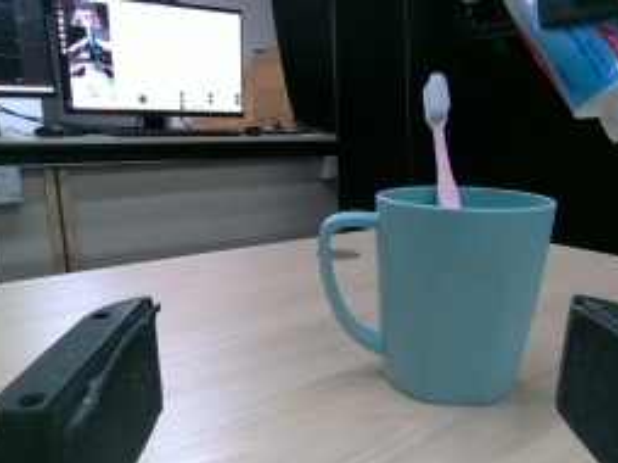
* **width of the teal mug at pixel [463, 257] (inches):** 4.1
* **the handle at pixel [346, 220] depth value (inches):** 10.6
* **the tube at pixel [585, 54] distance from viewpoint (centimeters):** 28.5
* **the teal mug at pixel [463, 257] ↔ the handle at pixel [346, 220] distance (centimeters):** 6.4
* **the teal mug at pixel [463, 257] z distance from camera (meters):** 0.235
